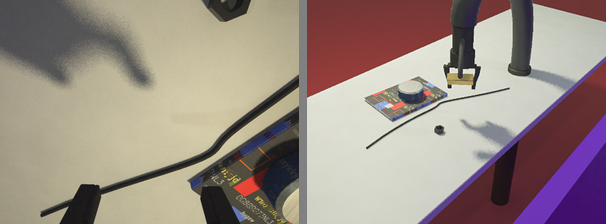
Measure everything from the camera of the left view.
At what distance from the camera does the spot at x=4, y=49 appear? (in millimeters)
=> 161 mm
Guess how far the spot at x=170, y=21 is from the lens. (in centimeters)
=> 14.6 cm
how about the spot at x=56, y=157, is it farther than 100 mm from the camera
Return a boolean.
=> true
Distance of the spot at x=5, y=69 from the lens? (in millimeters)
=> 170 mm
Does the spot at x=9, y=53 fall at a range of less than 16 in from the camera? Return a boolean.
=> true
